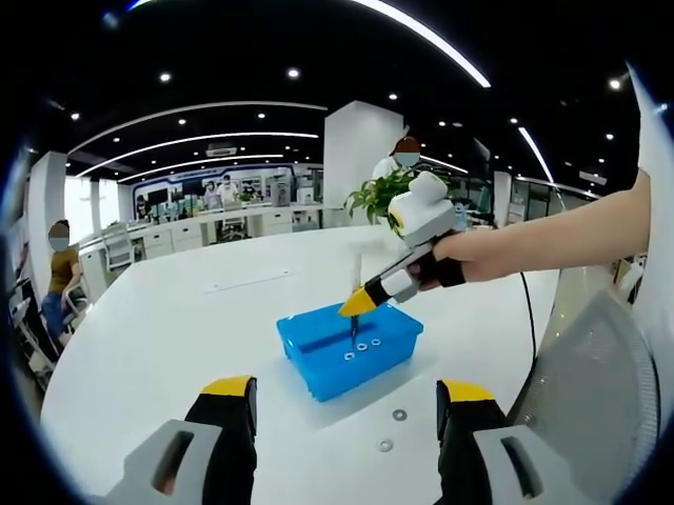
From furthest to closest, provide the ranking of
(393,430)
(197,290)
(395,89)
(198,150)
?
(198,150) → (395,89) → (197,290) → (393,430)

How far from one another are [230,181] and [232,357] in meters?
5.44

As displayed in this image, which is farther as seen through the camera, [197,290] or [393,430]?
[197,290]

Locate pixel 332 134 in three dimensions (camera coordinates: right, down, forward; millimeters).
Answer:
(-287, -2245, 3089)

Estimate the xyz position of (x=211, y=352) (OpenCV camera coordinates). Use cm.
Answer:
(-21.8, 12.6, 28.3)

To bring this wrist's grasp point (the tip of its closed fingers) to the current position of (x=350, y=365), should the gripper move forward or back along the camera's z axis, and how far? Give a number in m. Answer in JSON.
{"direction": "forward", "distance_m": 0.108}

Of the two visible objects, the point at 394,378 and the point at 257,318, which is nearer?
the point at 394,378

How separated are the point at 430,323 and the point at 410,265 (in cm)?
19.8

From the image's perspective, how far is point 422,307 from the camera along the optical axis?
43.6 centimetres

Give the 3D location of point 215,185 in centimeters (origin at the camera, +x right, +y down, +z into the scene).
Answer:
(-321.7, -207.9, 430.8)

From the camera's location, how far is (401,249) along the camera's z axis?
32.65 inches

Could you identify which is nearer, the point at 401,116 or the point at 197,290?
the point at 197,290

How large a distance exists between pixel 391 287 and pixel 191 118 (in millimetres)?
4572

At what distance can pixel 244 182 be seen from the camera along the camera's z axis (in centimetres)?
457.2

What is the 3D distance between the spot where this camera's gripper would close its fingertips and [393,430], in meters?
0.14

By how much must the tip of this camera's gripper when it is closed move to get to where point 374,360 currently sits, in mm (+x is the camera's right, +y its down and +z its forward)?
(25, 45, 131)

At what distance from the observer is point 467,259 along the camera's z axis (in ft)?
0.72

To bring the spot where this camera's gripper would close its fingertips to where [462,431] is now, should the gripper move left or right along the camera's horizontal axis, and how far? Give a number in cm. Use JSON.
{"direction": "right", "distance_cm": 3.6}

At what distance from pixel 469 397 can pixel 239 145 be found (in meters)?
5.83

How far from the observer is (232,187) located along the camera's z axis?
4.46 m

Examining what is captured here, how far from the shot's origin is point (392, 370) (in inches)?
10.83

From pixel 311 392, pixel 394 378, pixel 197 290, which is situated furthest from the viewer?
pixel 197 290

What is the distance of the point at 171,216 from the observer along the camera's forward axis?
388.9 centimetres

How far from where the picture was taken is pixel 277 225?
2660 mm

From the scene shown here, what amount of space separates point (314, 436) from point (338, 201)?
10.921 feet

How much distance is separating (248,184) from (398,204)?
5.42 m

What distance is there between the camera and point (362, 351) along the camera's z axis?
30.8cm
